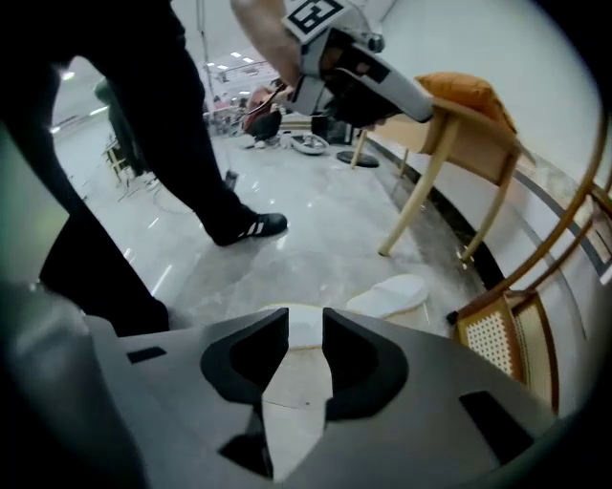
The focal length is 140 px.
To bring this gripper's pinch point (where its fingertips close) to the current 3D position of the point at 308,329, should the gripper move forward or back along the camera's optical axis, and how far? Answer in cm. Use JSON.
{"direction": "forward", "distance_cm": 19.6}

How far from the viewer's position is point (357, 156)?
101.4 cm

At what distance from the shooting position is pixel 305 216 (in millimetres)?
596

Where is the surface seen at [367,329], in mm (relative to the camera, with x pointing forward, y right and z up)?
(68, 32, -48)

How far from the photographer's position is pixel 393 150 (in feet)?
4.179

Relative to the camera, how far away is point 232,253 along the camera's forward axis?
1.498ft

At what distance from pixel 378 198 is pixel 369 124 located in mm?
668

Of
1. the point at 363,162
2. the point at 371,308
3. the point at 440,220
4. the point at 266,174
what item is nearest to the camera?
the point at 371,308

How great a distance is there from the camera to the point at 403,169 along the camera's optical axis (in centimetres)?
104.5

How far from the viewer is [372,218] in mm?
605

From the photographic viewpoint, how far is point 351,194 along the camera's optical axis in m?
0.742

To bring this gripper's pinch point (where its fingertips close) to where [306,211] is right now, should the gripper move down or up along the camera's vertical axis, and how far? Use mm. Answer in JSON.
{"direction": "up", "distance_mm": 183}

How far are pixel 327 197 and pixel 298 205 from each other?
0.540ft

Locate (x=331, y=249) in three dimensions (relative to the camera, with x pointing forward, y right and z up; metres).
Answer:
(0.476, 0.079, -0.027)

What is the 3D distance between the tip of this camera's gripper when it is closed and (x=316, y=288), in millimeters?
286

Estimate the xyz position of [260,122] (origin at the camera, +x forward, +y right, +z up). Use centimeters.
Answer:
(138.5, -55.5, 140.4)

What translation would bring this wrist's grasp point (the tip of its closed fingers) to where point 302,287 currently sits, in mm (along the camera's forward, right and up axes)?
(276, -7, -73)

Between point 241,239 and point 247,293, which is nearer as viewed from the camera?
point 247,293

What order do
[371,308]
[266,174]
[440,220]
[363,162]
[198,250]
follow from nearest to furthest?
[371,308] → [198,250] → [440,220] → [266,174] → [363,162]

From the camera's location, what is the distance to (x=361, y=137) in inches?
36.63

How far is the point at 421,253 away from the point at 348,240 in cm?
29.3

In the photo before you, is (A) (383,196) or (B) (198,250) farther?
(A) (383,196)

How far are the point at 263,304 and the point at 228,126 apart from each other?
137.87 inches

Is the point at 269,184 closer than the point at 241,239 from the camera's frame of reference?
No

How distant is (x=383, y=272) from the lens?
0.416m

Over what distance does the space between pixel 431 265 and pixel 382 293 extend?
268 millimetres

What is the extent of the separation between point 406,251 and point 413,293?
181 mm
